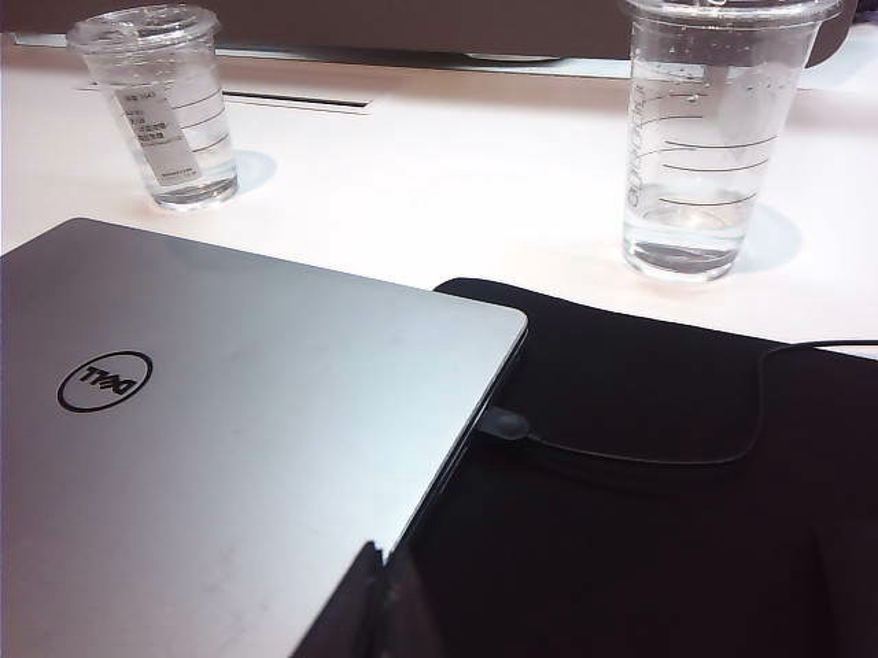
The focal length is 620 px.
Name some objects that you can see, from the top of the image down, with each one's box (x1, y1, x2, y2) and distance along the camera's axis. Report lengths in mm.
- clear plastic cup: [623, 0, 841, 281]; 286 mm
- clear plastic cup: [67, 4, 237, 210]; 397 mm
- silver laptop: [0, 219, 525, 658]; 247 mm
- black desk mat: [410, 280, 878, 658]; 220 mm
- black cable: [476, 340, 878, 467]; 254 mm

